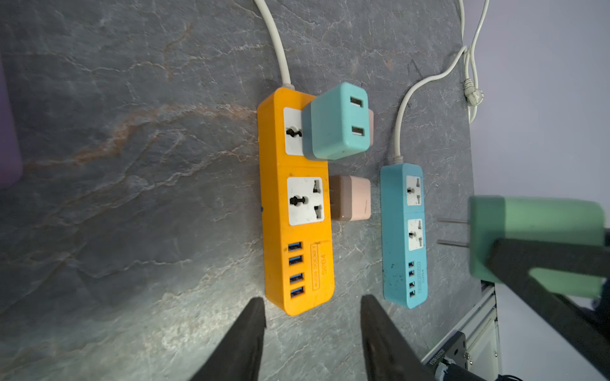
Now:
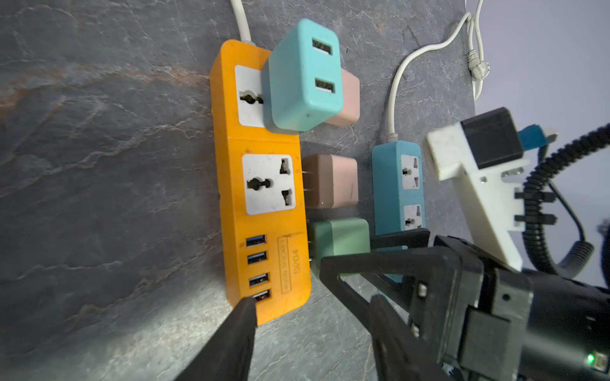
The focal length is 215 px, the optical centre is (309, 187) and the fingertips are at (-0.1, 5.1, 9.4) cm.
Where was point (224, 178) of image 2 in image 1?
[272, 195]
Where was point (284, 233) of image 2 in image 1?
[315, 241]
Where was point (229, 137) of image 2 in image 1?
[278, 164]
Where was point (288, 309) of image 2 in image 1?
[317, 303]
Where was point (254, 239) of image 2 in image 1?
[294, 245]
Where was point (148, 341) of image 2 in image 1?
[207, 325]
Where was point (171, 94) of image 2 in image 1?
[229, 126]
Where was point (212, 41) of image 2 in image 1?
[259, 82]
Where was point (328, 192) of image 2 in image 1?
[348, 207]
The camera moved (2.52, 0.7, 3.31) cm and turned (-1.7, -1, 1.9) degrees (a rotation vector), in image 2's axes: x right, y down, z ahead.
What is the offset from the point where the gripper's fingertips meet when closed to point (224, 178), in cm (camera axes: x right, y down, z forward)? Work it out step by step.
In image 1: (272, 195)
Lens distortion: small
With the camera's turn undone = (272, 195) rotated by (1.7, 1, -1.9) degrees = (276, 190)
Disparity in x = 276 − 224 = 52 px
Pixels from centre = 276 − 309 = -33 px
Depth = (focal length × move right − pixels from centre × move ahead) / disparity = (215 × 2.52 − (-33) × 3.31) / 52 = (541.8 − (-109.23)) / 52 = 651.03 / 52 = 12.5 cm
Right of the camera = (x − centre x) × depth / focal length = (224 − 309) × 12.5 / 215 = -4.9 cm
Down from the camera = (y − centre y) × depth / focal length = (178 − 187) × 12.5 / 215 = -0.5 cm
Offset = (right, down, depth) − fingertips = (-4.9, -0.5, 12.5) − (-0.1, 5.1, 9.4) = (-4.8, -5.6, 3.1) cm
Between the fingers? no
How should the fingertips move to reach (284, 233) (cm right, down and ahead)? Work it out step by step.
In image 1: (315, 241)
Lens distortion: small
With the camera's turn undone = (315, 241) rotated by (1.7, 1, -1.9) degrees = (320, 234)
Disparity in x = 320 − 284 = 36 px
Pixels from centre = 320 − 309 = 11 px
Depth = (focal length × move right − pixels from centre × move ahead) / disparity = (215 × 2.52 − 11 × 3.31) / 36 = (541.8 − 36.41) / 36 = 505.39 / 36 = 14.0 cm
Right of the camera ≈ -1.6 cm
Down from the camera ≈ 2.8 cm
Offset = (right, down, depth) − fingertips = (-1.6, 2.8, 14.0) − (-0.1, 5.1, 9.4) = (-1.5, -2.3, 4.6) cm
Between the fingers? no
